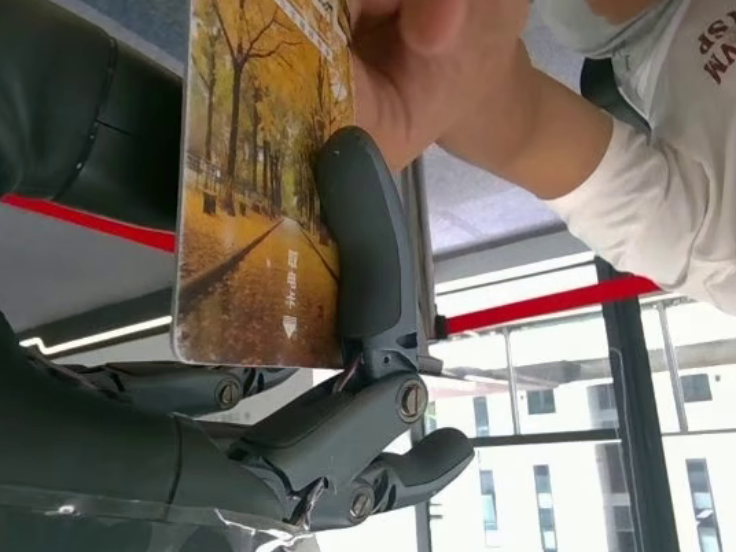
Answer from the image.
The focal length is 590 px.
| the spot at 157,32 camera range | 60.0 inches |
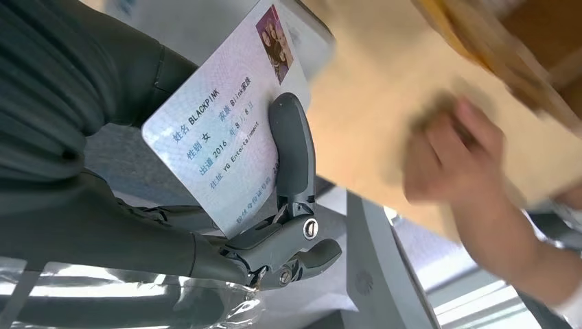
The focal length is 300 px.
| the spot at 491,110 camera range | 12.5 inches |
